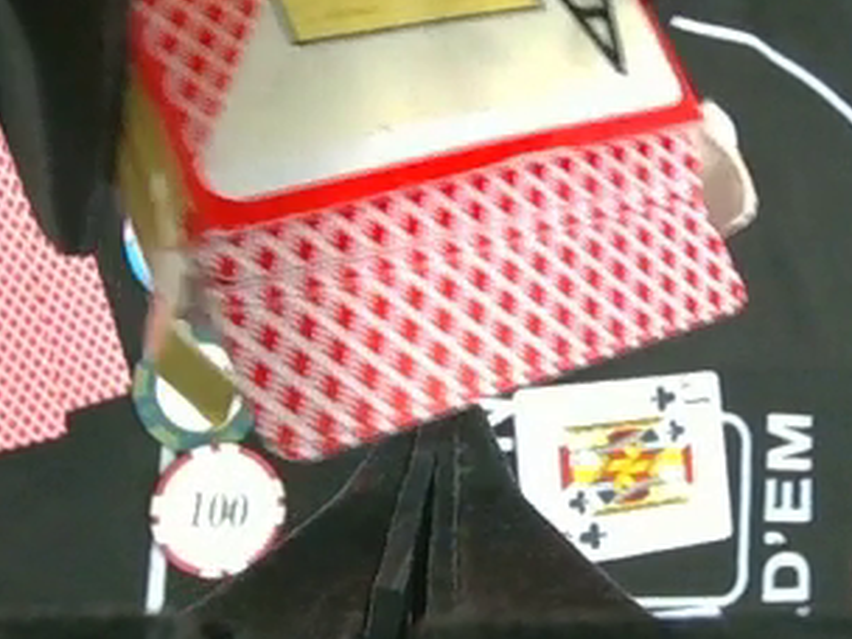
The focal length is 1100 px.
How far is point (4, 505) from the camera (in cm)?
30.6
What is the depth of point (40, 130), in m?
0.10
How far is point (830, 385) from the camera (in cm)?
44.7
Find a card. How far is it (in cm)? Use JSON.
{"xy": [620, 461], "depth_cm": 39.8}
